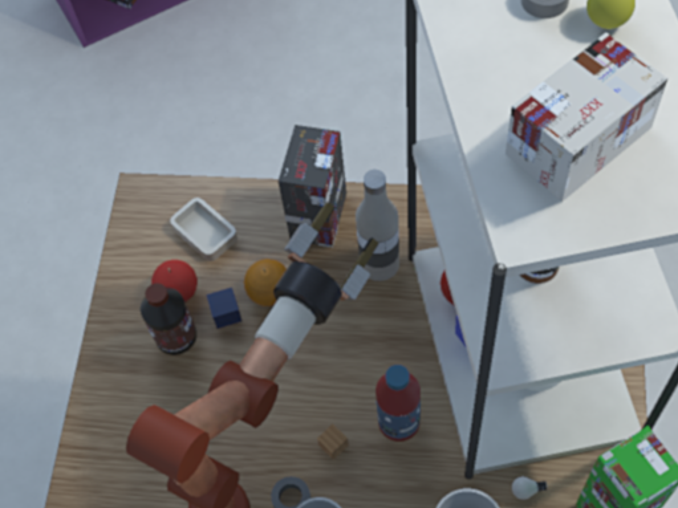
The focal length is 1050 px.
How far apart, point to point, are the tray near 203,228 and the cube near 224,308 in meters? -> approx 0.17 meters
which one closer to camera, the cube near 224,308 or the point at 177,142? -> Pretty sure it's the cube near 224,308.
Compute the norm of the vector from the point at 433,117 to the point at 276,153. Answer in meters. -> Close to 0.42 meters.
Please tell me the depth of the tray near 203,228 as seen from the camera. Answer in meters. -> Roughly 1.63 meters.
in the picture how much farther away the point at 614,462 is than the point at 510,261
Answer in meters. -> Around 0.30 meters, I think.
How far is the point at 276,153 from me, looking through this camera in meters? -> I'd say 2.75 meters.
